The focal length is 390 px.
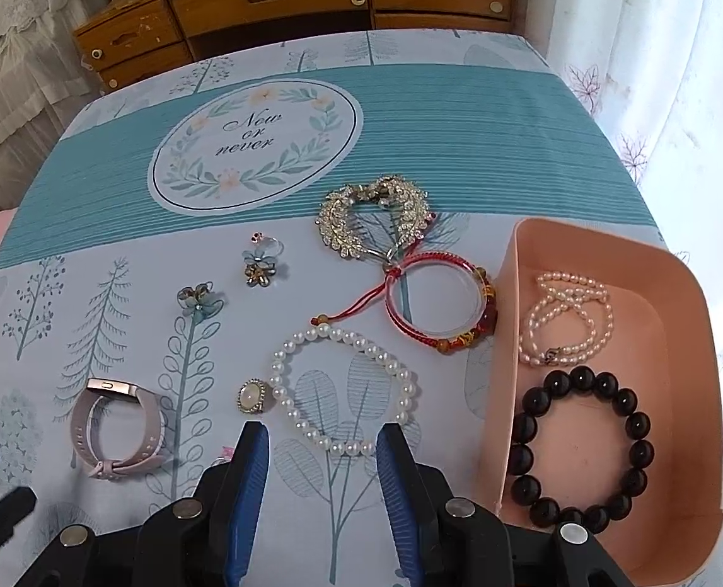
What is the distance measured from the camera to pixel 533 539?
0.225 ft

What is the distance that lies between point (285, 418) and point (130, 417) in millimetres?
104

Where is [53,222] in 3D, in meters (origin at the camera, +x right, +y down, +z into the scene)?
(-0.325, -0.089, 0.313)

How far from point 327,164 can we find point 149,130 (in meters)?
0.242

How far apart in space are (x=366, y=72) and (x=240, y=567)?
0.431 meters

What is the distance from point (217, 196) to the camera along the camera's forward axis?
0.946ft

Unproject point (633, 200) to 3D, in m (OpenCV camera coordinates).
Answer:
(0.228, -0.084, 0.258)

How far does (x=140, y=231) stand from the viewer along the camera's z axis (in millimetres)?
281

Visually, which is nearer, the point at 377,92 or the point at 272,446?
the point at 272,446

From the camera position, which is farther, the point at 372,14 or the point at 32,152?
the point at 32,152

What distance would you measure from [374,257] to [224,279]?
99 mm

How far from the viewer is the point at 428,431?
0.611 ft

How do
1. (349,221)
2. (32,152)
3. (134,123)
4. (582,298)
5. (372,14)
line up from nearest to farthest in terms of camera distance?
(582,298)
(349,221)
(134,123)
(372,14)
(32,152)

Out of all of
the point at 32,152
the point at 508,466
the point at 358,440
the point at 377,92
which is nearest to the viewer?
the point at 508,466

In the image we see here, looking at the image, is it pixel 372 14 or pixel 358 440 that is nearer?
pixel 358 440

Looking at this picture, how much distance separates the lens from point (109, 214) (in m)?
0.300

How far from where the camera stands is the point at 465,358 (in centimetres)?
20.5

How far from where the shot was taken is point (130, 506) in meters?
0.171

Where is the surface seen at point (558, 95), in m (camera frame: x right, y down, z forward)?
(0.215, -0.218, 0.339)

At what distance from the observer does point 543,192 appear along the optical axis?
10.39 inches

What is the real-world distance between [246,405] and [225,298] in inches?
2.93

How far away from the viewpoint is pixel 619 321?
0.204 metres

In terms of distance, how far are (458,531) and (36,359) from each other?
0.328m
